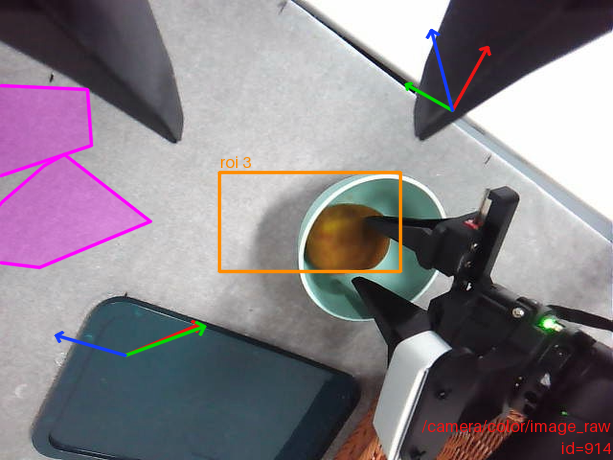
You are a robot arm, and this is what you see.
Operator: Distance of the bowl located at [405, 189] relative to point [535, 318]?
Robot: In the real scene, point [535, 318] and the bowl located at [405, 189] are separated by 13.3 centimetres, point to point.
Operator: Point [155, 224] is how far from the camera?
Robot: The distance between the lens and point [155, 224] is 33.4 centimetres.
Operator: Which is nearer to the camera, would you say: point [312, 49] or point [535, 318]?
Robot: Between point [312, 49] and point [535, 318], the one that comes first in depth is point [535, 318].
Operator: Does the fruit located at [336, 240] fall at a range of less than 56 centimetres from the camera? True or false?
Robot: True.
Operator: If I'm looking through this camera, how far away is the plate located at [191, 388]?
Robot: The depth of the plate located at [191, 388] is 38.8 centimetres.
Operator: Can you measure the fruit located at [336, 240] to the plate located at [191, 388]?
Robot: The distance from the fruit located at [336, 240] to the plate located at [191, 388] is 19.3 centimetres.
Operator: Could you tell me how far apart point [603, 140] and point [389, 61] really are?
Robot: As the crow flies, point [603, 140] to point [389, 61] is 23.8 centimetres.
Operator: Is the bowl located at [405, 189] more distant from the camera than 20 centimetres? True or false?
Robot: True.
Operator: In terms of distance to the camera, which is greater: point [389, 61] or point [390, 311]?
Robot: Given point [389, 61] and point [390, 311], the farther one from the lens is point [389, 61].
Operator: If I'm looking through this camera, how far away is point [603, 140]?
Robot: The range from the camera to point [603, 140] is 41.3 centimetres.
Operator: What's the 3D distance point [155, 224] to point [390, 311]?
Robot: The segment joining point [155, 224] and point [390, 311] has a length of 18.7 centimetres.
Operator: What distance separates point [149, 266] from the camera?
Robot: Relative to the camera, point [149, 266] sits at a depth of 34.4 centimetres.
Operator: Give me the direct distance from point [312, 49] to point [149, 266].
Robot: The vector from point [312, 49] to point [149, 266] has a length of 20.8 centimetres.
